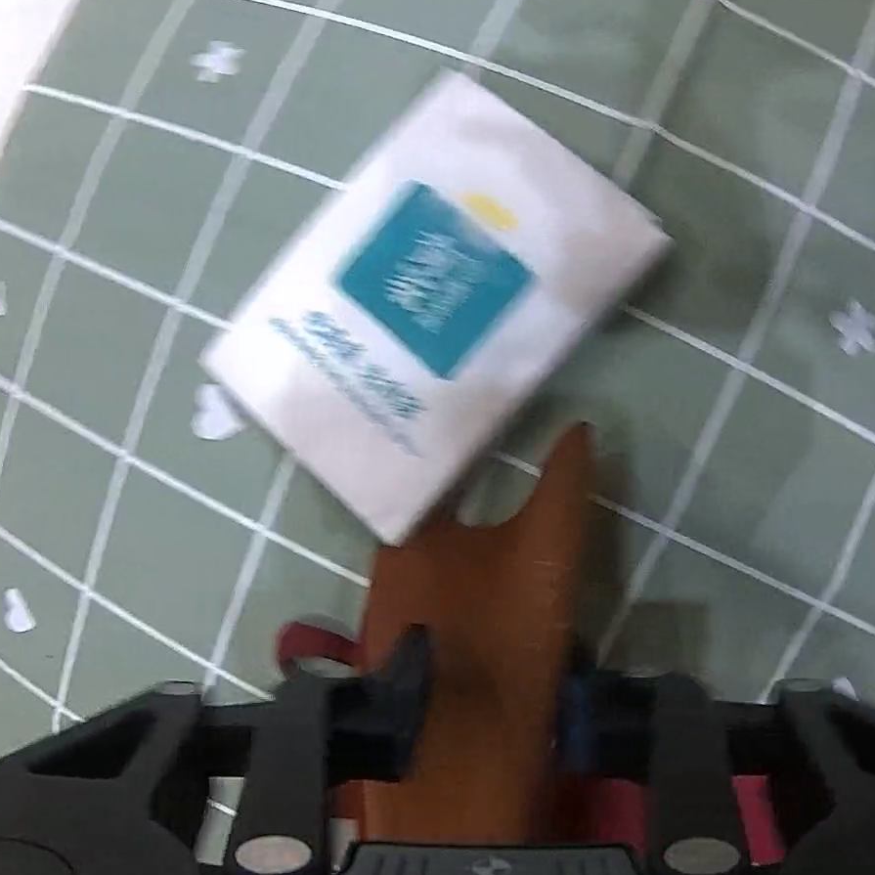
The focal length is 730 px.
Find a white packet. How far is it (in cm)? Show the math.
Position in the image: (429, 295)
Edge pixels: (290, 450), (563, 148)
Size in pixels = √((563 − 290)² + (450 − 148)²) = 407 px
True size ≈ 9.7 cm
Distance = focal length × true size / size in pixels = 730 × 9.7 / 407 = 17.4 cm
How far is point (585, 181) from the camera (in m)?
0.157
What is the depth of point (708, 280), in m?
0.175
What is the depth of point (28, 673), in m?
0.210
